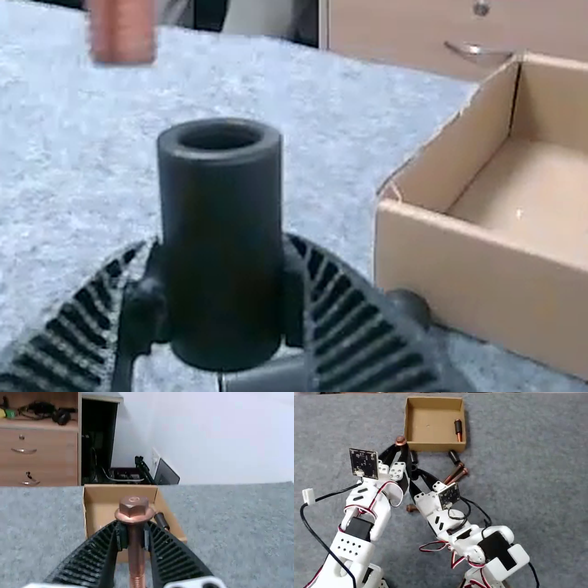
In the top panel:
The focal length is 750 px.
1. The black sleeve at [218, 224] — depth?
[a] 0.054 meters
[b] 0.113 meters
b
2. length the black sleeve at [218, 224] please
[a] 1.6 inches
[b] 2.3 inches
a
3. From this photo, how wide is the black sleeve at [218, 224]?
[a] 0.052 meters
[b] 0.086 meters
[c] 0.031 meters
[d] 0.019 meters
d
